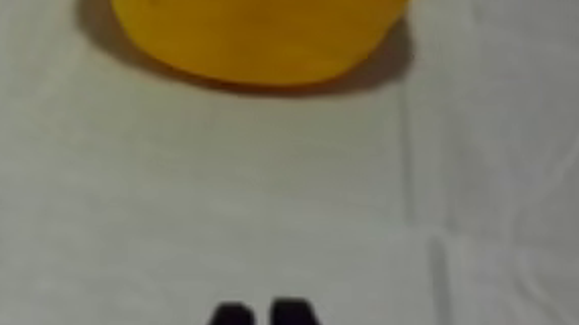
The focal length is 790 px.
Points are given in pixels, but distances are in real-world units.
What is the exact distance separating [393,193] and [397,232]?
0.073 feet

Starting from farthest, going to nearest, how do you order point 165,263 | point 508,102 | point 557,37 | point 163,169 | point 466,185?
point 557,37
point 508,102
point 466,185
point 163,169
point 165,263

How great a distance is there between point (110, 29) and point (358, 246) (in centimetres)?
17.4

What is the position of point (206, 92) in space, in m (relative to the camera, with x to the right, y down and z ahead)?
(-0.041, -0.034, 0.386)

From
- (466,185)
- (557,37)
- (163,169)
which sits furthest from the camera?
(557,37)

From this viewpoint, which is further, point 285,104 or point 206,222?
point 285,104

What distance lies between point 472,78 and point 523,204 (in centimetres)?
9.3

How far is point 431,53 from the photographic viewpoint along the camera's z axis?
450mm

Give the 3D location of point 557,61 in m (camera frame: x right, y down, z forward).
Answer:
(0.169, -0.064, 0.476)

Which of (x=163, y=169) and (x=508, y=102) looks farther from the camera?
(x=508, y=102)

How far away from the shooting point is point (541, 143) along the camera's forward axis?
0.42m

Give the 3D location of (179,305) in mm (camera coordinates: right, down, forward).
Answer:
(-43, 55, 301)

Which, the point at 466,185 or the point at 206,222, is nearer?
the point at 206,222

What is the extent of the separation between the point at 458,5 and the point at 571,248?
19.1cm

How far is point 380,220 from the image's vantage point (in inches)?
13.99

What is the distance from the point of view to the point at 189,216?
0.33 meters

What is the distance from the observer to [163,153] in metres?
0.35

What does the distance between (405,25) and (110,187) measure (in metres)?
0.21

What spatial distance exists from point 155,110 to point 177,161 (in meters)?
0.03

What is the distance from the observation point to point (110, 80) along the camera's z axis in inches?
14.82

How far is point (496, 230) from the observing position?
1.201 ft

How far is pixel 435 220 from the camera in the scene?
36.1 cm

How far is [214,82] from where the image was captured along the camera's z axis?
0.39 m
